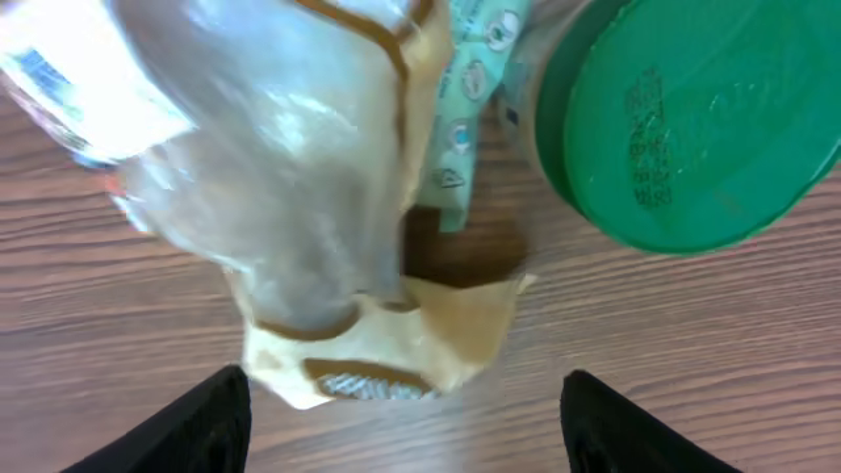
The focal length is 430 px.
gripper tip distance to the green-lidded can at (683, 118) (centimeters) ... 8.4
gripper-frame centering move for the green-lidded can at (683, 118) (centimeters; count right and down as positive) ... [5.9, -5.6]
